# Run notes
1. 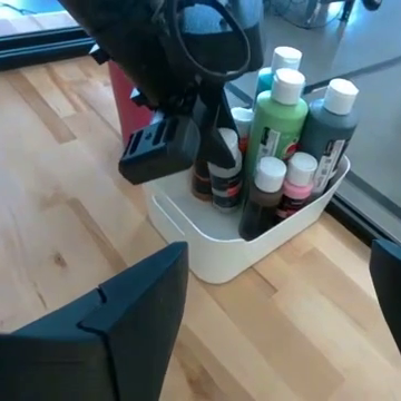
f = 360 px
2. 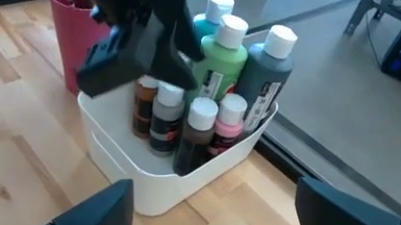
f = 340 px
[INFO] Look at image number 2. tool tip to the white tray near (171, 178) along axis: 17.2 centimetres
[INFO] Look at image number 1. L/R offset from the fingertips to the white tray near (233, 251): left by 2.9 centimetres
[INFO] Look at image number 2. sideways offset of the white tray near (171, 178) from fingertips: left by 2.8 centimetres
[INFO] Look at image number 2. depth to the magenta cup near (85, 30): 38.8 centimetres
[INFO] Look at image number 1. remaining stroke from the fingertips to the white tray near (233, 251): 17.7 centimetres
